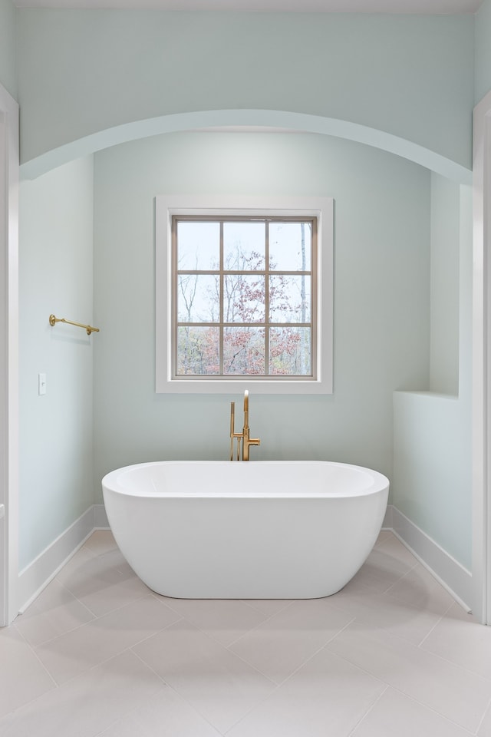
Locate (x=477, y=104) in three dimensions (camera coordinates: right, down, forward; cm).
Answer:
(100, -113, 189)

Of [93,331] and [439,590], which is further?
[93,331]

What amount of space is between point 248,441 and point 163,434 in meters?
0.60

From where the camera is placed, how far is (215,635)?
1.79m

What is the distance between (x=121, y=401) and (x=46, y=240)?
1.12m

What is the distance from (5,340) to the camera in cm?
183

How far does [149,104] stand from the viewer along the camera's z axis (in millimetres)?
1892

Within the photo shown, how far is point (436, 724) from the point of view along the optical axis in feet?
4.41

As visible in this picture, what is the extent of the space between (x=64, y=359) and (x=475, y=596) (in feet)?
7.66

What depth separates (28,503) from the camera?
81.5 inches

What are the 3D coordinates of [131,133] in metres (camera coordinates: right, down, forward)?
(-0.51, -1.06, 1.98)

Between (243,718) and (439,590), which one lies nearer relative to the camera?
(243,718)

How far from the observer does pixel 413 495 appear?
266 centimetres

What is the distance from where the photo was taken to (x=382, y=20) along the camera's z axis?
1904mm

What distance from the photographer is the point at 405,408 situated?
109 inches

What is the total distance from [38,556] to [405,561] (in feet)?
6.36

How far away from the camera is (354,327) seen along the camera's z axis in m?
2.93

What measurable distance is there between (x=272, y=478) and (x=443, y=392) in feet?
3.92

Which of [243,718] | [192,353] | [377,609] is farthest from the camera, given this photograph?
[192,353]

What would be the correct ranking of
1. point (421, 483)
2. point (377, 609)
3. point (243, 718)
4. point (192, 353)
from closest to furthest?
point (243, 718) → point (377, 609) → point (421, 483) → point (192, 353)

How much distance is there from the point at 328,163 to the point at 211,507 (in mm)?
2294

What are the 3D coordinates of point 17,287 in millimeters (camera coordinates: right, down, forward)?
(-990, -351, 1908)

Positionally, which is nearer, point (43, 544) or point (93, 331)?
point (43, 544)
